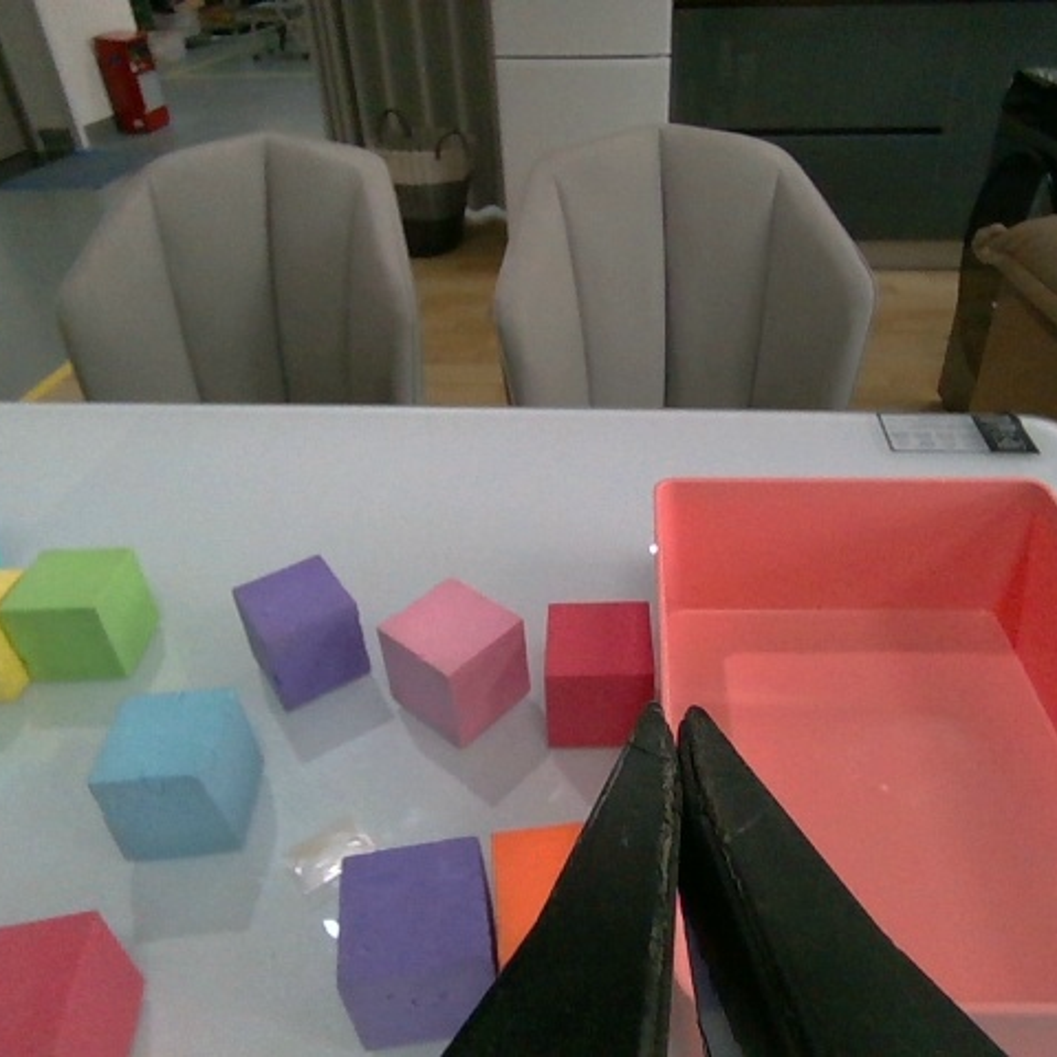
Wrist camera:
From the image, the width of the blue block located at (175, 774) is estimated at 9 centimetres.
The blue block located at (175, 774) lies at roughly 42 centimetres from the camera.
